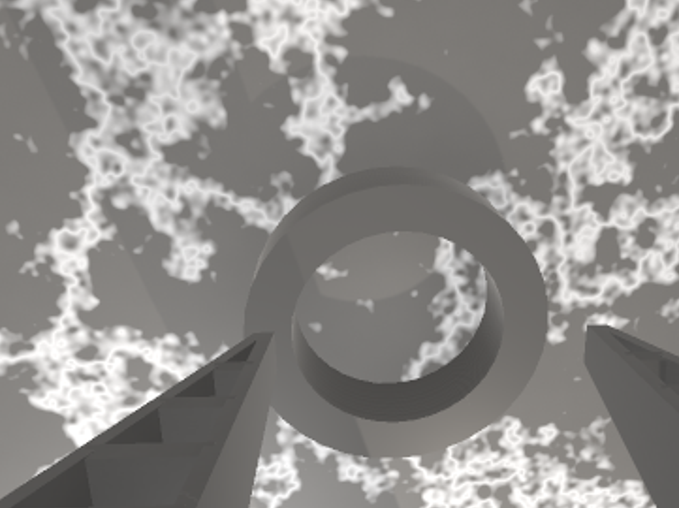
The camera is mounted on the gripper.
The distance from the camera to the spot at pixel (x=474, y=335) is 237 mm.
The camera sees the spot at pixel (x=189, y=239) at a depth of 219 mm.
Of the spot at pixel (x=614, y=269) and the spot at pixel (x=275, y=31), the one farther from the camera is the spot at pixel (x=614, y=269).
Seen from the camera, the spot at pixel (x=399, y=396) lies at a depth of 237 mm.
